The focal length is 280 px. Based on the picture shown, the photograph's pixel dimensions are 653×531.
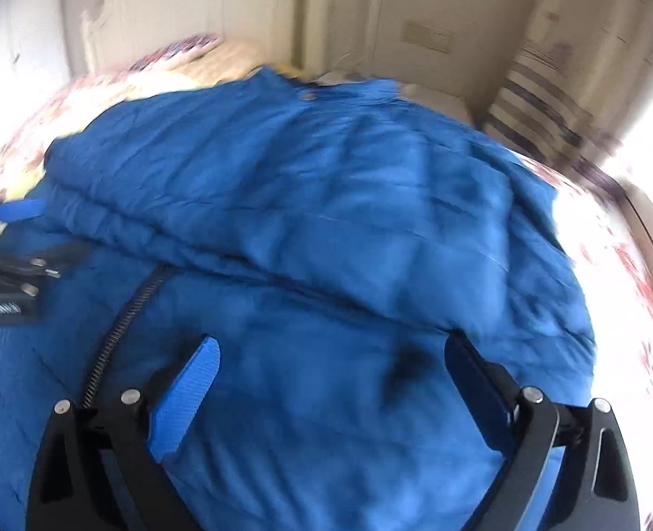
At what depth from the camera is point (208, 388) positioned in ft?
0.333

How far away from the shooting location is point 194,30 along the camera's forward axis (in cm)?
79.5

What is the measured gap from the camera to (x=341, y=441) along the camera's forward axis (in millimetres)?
95

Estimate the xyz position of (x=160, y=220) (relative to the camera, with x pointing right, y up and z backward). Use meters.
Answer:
(-0.091, 0.024, -0.136)

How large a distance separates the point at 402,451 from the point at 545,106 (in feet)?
2.605

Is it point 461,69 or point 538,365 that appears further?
point 461,69

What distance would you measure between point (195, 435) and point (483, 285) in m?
0.132

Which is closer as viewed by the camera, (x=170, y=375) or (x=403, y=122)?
(x=170, y=375)

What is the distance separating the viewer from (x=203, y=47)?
0.702 meters

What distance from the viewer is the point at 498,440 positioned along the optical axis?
6.1 centimetres

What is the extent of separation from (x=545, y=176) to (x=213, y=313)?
0.395 m

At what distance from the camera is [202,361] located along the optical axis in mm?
92

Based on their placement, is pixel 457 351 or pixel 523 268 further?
pixel 523 268

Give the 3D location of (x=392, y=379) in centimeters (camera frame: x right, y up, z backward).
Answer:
(2.7, -4.7, -11.0)

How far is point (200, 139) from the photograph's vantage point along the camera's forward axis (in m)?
0.165

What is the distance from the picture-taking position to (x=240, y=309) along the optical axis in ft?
0.418

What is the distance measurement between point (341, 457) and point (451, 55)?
1.092m

